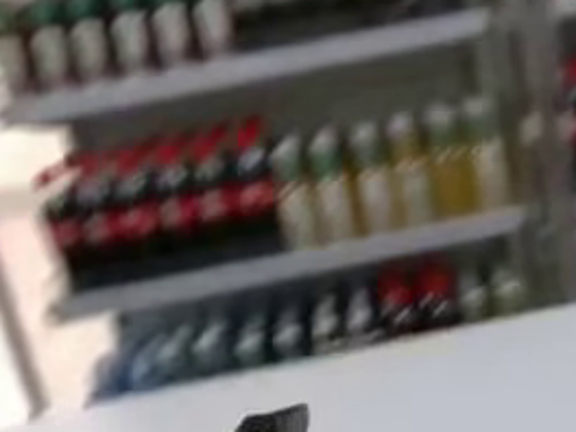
Which is farther away in this picture, the spot at 64,20 or the spot at 42,278? -> The spot at 42,278
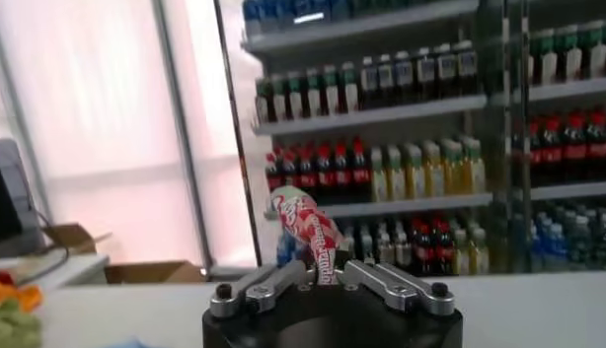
Which is farther away in this picture, the spot at 391,32 or the spot at 44,119? -> The spot at 44,119
